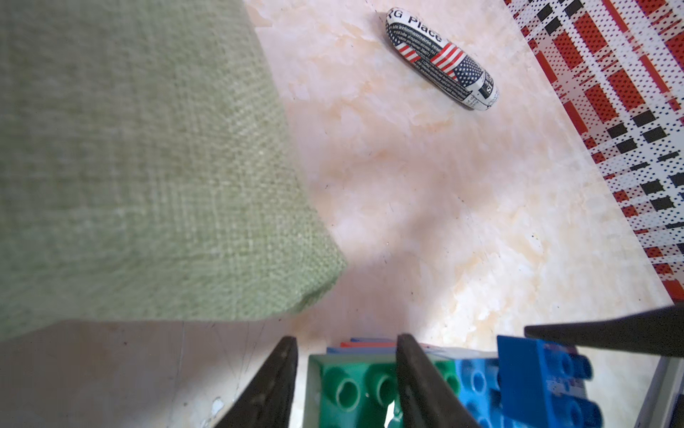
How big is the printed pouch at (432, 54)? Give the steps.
Physical span ≈ 15.2 cm
Opposite edges: (386, 18), (493, 103)
Apparent span = √((493 − 386)² + (103 − 18)²) = 137 px
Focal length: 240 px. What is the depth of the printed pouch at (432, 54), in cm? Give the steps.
Distance = focal length × physical span ÷ apparent span = 240 × 15.2 ÷ 137 = 26.6 cm
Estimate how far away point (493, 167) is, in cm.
29.3
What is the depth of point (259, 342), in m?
0.148
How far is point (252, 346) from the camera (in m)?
0.146
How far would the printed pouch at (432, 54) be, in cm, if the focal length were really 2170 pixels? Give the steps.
Distance = focal length × physical span ÷ apparent span = 2170 × 15.2 ÷ 137 = 240.8 cm
